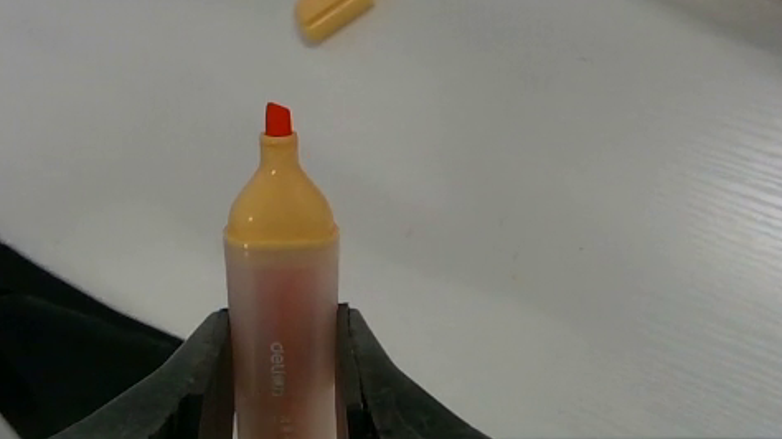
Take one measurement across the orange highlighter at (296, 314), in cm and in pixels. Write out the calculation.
Actual size ≈ 2.2 cm
Edge pixels: (230, 314), (335, 314)
Size in pixels = 335 − 230 = 105 px
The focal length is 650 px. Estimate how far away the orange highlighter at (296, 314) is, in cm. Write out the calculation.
Depth = focal length × actual size ÷ size in pixels = 650 × 2.2 ÷ 105 = 13.6 cm
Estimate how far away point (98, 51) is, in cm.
41.7
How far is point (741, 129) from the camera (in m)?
0.25
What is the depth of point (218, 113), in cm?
36.6
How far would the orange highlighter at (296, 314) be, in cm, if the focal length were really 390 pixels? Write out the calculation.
Depth = focal length × actual size ÷ size in pixels = 390 × 2.2 ÷ 105 = 8.2 cm
